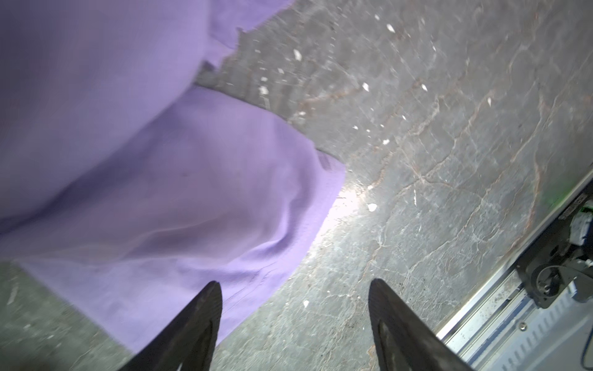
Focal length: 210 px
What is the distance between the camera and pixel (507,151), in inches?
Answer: 8.6
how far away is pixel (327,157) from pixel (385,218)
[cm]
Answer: 7.9
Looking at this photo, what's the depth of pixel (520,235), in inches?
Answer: 9.3
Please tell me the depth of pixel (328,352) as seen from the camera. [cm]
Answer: 19.1
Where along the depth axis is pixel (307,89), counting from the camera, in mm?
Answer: 163
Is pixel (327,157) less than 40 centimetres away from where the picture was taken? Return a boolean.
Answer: true
